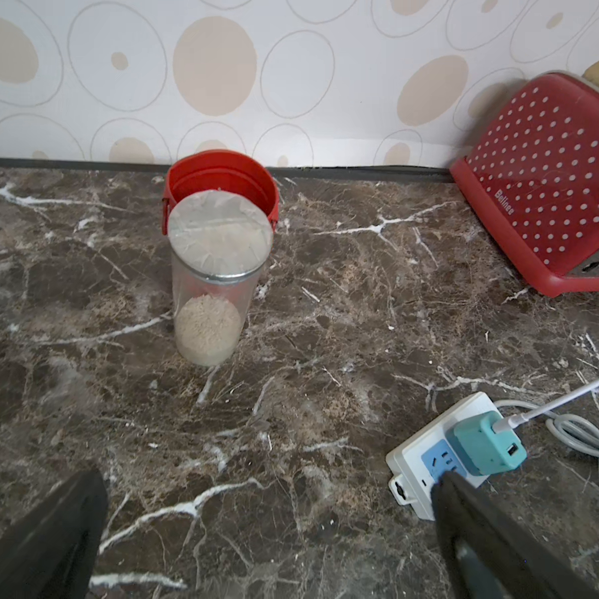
If I drag the teal charger @ [484, 440] straight away from the jar @ [210, 291], which way does it move in the image, right or left?
Answer:
right
Suppose the picture is spun 180°: on which side of the jar @ [210, 291] does the strip @ [408, 466] land, left or right?
Answer:
left
Which way should the camera pan to push the teal charger @ [484, 440] further from the centre of the view, left or right?
Answer:
left
